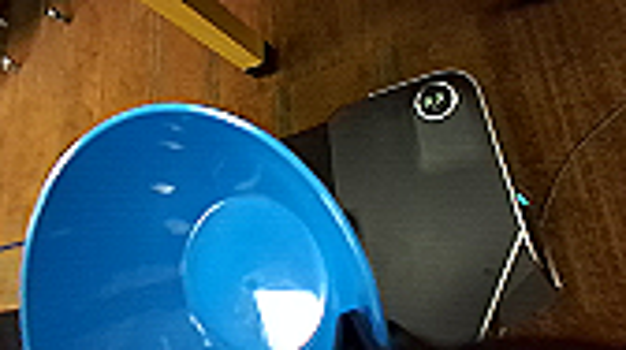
> Which lies at the greater depth: the surface at (139, 53) or the surface at (571, 284)?
The surface at (139, 53).
> What's the depth of the surface at (452, 232) in this frame in millimeters?
418 mm.
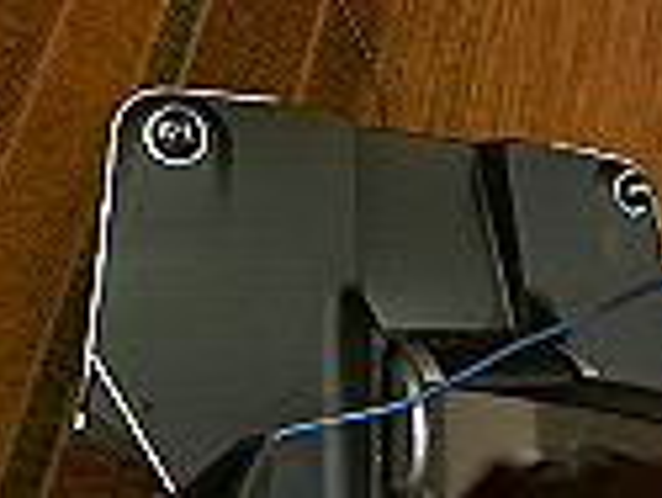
> Which lies at the greater depth: the surface at (13, 452) or the surface at (140, 161)?
The surface at (13, 452).
> What's the depth of the surface at (188, 198) in this frame in millimeters?
425 mm.
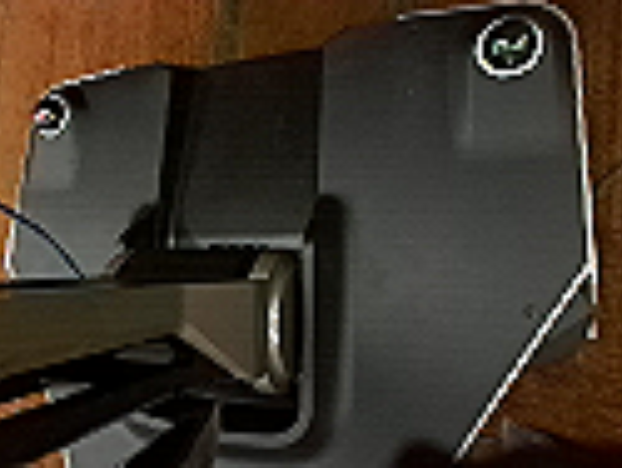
> What's the depth of the surface at (221, 131) in this frame in millimeters?
533 mm.
